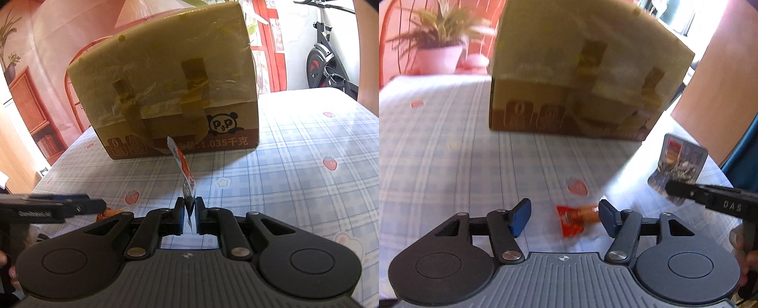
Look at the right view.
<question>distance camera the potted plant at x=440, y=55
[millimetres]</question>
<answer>About 340mm from the camera.</answer>
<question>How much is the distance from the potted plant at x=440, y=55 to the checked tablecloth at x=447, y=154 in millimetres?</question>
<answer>Around 372mm, point to point.</answer>
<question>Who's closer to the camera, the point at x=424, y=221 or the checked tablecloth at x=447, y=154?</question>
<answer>The point at x=424, y=221 is the nearer one.</answer>
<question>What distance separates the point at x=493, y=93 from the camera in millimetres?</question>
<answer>It's roughly 195mm from the lens.</answer>
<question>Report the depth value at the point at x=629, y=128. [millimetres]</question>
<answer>Looks like 301mm.</answer>
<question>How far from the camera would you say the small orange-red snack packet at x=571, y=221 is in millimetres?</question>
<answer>Estimated at 170mm.</answer>
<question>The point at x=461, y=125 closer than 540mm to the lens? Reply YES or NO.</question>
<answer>YES</answer>
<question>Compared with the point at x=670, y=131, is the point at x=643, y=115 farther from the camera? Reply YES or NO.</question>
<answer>NO</answer>
